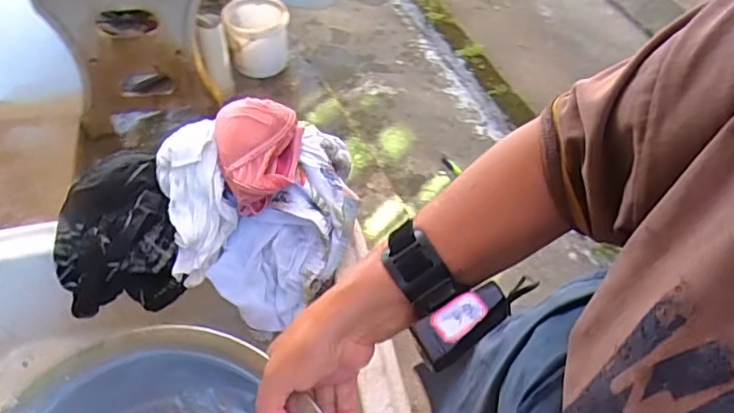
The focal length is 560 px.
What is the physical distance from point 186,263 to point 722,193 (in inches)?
20.11

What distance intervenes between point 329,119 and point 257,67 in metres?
0.368

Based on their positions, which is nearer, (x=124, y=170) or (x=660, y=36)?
(x=660, y=36)

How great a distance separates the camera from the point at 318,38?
7.847 ft

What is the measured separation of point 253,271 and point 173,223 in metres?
0.099

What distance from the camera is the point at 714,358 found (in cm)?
23.2

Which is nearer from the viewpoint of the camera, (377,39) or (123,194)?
(123,194)

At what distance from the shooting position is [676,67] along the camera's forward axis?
27.8 cm

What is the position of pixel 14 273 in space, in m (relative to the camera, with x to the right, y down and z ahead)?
(-0.412, 0.078, 0.659)

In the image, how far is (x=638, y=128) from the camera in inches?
11.83

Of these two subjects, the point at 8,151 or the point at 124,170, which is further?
the point at 8,151

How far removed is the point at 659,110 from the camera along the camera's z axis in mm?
285

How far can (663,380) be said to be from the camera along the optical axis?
0.820ft

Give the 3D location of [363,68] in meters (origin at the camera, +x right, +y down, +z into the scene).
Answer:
(-0.015, -0.556, 2.275)

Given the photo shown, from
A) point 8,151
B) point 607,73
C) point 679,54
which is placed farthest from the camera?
point 8,151

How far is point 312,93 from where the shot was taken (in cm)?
197.6

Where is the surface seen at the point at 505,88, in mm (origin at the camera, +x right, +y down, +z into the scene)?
(523, -446, 2126)

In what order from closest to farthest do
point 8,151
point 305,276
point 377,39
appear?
1. point 305,276
2. point 8,151
3. point 377,39

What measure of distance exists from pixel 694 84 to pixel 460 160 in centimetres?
171.2

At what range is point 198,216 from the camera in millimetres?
598

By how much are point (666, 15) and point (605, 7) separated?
1.019 feet

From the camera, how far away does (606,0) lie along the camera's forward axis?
2.458 meters

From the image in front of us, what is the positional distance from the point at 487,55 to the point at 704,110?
2.122m
